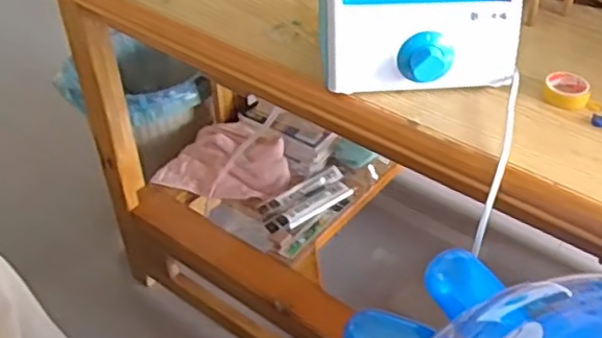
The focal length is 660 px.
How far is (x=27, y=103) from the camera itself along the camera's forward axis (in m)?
1.58

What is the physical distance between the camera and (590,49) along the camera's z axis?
2.317ft

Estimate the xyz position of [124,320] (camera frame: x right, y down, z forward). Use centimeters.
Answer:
(-35.3, 30.5, 144.0)

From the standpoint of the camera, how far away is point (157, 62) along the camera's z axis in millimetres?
1423

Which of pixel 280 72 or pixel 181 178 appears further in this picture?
pixel 181 178

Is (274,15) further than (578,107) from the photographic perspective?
Yes

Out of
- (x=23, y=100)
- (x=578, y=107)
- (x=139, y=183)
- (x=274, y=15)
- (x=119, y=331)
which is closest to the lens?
(x=578, y=107)

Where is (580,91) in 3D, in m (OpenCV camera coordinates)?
(0.276, -0.076, 0.622)

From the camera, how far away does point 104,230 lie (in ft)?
4.93

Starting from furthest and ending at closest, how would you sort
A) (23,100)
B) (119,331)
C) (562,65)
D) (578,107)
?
(23,100) → (119,331) → (562,65) → (578,107)

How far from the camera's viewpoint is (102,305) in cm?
143.9

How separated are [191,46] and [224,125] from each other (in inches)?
18.51

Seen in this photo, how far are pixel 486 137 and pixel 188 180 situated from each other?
0.72 meters

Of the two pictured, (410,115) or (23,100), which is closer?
(410,115)

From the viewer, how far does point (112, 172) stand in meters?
1.13

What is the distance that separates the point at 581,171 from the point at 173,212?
2.506 ft

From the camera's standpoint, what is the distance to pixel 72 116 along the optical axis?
1576mm

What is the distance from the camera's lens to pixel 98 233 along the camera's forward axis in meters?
1.50

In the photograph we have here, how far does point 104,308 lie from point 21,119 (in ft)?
1.54

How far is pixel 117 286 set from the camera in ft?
4.76

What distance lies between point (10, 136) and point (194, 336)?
1.968 feet

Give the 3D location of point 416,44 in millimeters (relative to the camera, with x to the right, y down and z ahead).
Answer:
(109, -118, 610)

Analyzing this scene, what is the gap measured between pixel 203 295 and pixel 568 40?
2.448ft
